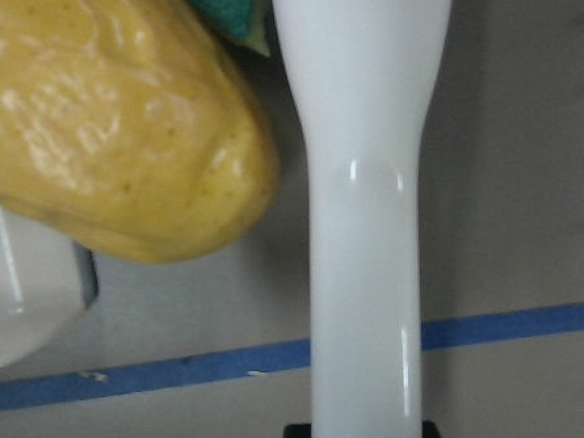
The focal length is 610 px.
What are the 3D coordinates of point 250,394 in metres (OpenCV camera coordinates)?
(-0.014, 0.057, 0.198)

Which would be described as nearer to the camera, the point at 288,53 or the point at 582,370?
the point at 288,53

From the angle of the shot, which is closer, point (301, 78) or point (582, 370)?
point (301, 78)

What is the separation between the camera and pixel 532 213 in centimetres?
18.8

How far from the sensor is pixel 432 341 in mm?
197

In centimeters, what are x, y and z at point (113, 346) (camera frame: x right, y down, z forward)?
(-5.6, 4.0, 19.2)

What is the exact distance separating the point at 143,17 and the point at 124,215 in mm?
41

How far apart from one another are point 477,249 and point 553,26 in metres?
0.069

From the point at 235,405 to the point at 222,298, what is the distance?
3.8 centimetres

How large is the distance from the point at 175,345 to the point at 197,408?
23 mm

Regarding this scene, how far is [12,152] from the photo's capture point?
12.6 cm

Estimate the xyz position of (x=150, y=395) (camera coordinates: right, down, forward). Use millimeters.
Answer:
(-46, 57, 196)

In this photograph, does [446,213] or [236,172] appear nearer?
[236,172]

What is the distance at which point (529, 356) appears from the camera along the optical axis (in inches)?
7.85

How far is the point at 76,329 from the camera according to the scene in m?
0.190

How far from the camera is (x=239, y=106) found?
135 millimetres

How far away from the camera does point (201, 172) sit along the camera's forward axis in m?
0.134

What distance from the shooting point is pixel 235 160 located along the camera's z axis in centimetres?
13.5

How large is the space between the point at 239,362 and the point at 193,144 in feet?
0.293

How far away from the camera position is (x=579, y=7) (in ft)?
0.572
